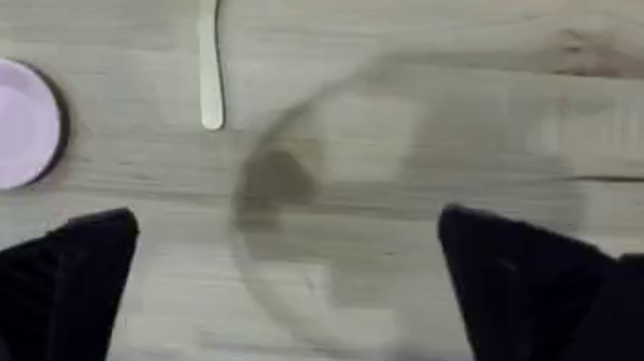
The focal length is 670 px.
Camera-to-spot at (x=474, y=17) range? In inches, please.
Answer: 15.5 inches.
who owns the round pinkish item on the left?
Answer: I can't tell who owns it from the photo.
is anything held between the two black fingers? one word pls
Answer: No
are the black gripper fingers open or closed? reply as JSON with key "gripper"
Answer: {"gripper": "open"}
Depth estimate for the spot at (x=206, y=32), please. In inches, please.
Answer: 15.4 inches.
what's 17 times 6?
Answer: 17 times 6 is 102.
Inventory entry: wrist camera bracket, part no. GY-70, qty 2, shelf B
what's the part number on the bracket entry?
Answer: The bracket's part number is GY-70.
